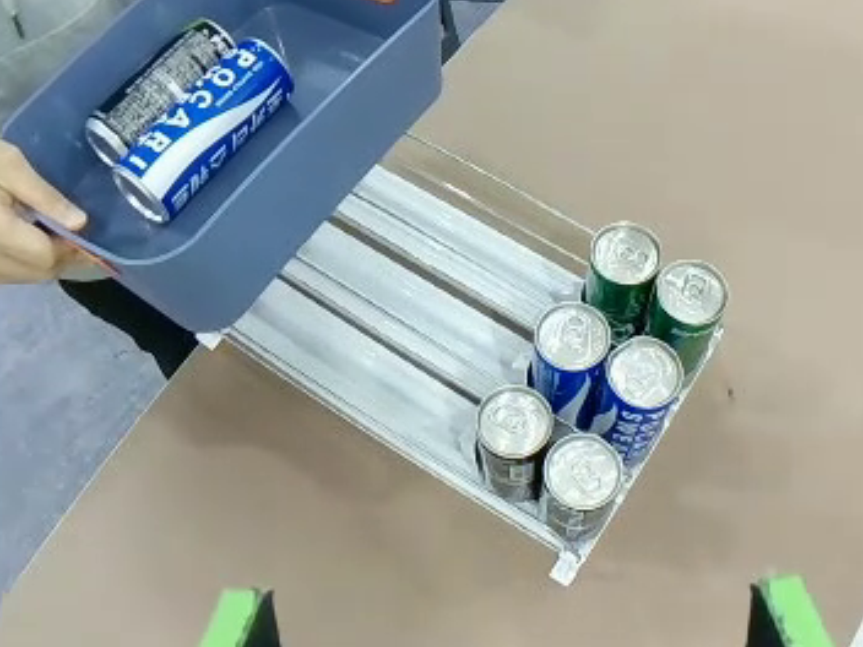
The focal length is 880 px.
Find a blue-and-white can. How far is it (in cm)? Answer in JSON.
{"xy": [641, 393], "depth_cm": 57.5}
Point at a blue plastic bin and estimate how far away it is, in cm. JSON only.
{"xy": [346, 6], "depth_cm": 61.9}
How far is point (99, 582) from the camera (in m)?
0.648
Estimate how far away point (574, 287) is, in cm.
76.1
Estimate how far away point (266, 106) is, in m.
0.570
